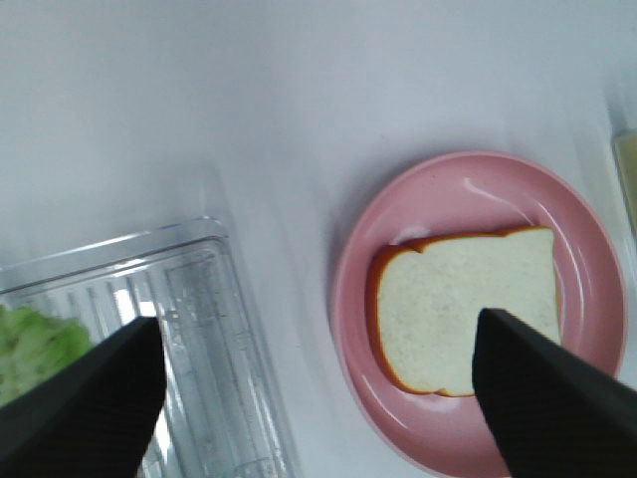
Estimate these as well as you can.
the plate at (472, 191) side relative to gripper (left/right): Right.
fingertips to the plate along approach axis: 22.5 cm.
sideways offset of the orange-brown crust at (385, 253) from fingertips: Right 4.8 cm.
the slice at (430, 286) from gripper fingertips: 20.8 cm.
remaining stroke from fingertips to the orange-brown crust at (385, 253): 19.0 cm.
